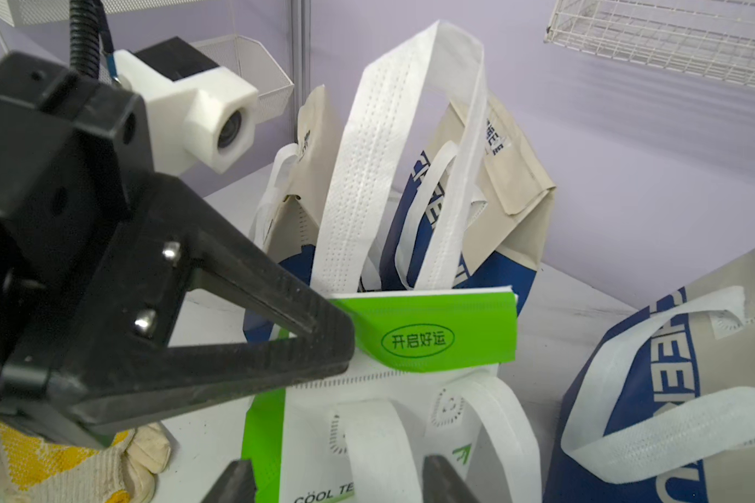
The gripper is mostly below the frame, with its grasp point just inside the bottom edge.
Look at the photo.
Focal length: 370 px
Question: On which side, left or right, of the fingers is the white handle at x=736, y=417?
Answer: right

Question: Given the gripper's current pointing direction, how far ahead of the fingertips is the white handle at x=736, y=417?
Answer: ~7.4 centimeters

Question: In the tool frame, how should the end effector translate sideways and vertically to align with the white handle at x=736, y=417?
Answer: right by 20.4 centimeters / down by 5.9 centimeters

